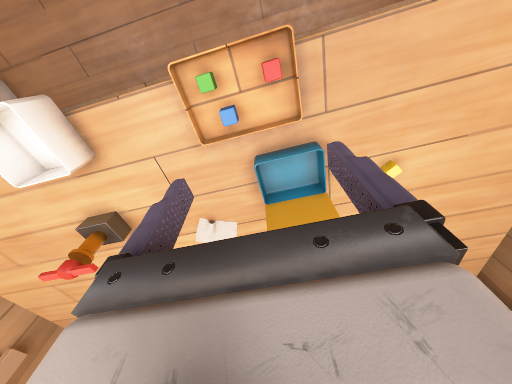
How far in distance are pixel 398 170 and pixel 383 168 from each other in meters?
0.028

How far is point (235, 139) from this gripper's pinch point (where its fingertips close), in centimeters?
27.0

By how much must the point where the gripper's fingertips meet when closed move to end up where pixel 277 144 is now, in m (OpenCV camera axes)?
(0.046, -0.085, 0.257)

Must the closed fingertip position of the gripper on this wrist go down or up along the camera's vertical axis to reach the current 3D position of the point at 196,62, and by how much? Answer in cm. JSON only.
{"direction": "up", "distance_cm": 20.1}

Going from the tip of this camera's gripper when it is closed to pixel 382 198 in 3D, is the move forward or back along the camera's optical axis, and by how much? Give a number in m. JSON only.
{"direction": "back", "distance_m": 0.068}

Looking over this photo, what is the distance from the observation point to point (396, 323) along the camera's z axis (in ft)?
0.125

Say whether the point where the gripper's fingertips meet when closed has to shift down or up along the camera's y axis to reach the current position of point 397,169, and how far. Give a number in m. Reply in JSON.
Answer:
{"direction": "up", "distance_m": 0.033}

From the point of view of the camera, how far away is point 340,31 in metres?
0.304

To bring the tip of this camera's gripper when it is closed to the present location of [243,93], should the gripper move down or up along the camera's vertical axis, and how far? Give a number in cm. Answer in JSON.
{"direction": "up", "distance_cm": 16.3}

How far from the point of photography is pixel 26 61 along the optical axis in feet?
3.069

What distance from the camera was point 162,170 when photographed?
440 millimetres

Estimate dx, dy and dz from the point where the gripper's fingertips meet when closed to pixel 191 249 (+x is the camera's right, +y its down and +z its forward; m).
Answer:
(-0.022, 0.036, -0.083)

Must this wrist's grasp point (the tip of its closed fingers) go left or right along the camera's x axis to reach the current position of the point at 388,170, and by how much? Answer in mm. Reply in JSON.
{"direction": "right", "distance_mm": 288}

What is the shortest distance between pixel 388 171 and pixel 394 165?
0.053 ft

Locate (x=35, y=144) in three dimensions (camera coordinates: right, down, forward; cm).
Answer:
(-45.5, -9.8, 39.9)

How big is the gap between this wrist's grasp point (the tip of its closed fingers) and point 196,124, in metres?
0.271

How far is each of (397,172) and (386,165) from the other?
0.085 feet

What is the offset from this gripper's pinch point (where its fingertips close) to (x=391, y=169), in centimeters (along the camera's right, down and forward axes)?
(29.3, -3.3, 26.5)

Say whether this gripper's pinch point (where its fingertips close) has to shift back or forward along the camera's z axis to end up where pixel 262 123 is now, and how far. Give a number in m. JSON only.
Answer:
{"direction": "forward", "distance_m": 0.228}

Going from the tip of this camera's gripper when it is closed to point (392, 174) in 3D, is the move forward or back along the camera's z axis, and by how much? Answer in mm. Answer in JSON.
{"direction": "forward", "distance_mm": 272}
